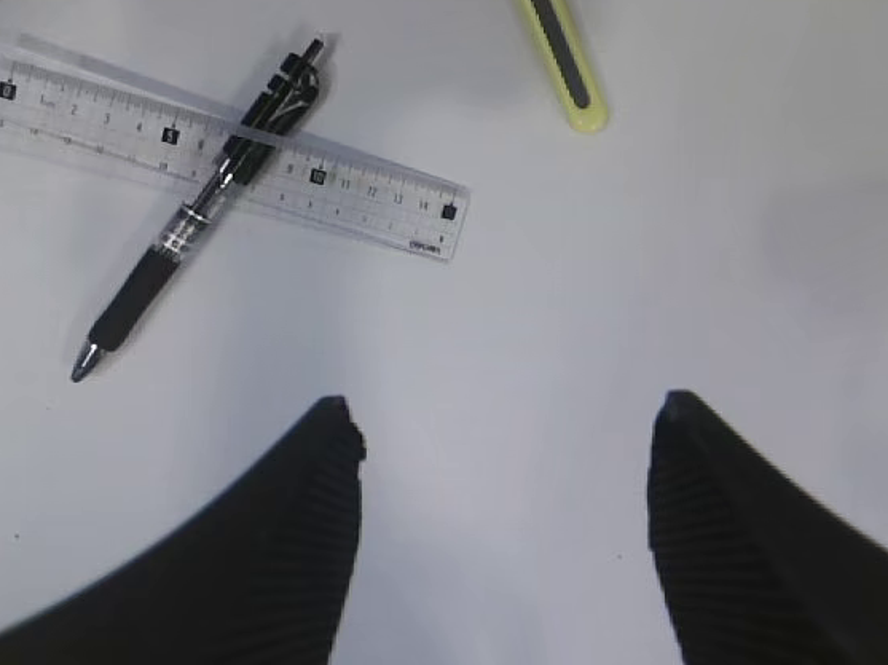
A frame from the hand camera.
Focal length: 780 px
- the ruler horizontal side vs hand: left
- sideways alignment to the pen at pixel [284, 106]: left: 7 centimetres
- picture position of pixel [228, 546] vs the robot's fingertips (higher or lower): lower
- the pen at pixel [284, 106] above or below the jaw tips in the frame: above
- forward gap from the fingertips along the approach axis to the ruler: 16 centimetres
